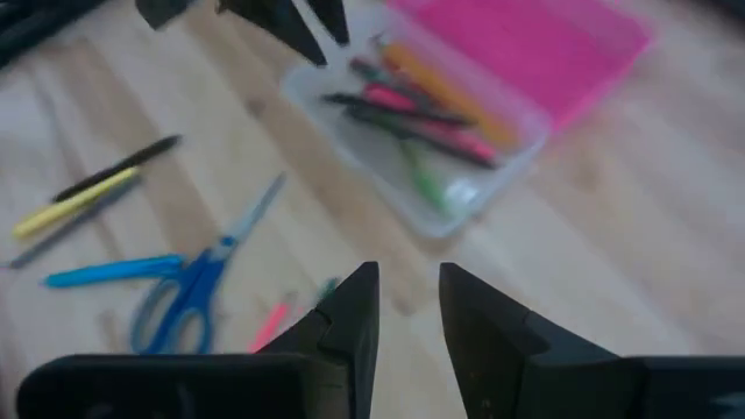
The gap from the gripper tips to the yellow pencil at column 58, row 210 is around 16.6 in.
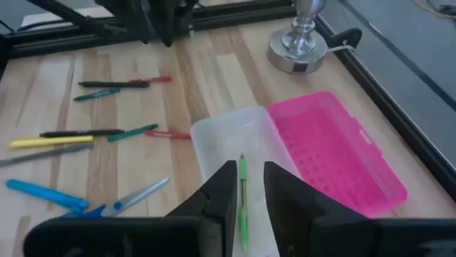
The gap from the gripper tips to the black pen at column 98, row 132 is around 14.8 in.
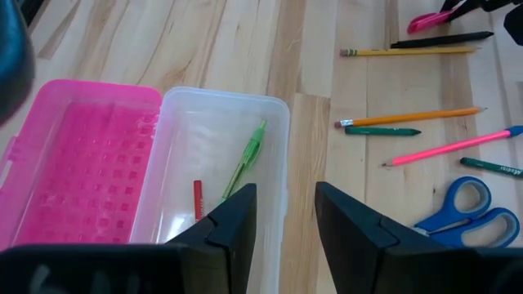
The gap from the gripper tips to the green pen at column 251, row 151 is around 7.0 in.
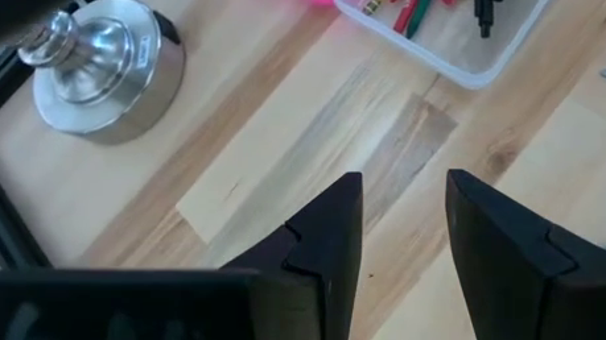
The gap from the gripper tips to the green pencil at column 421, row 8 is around 9.1 in.
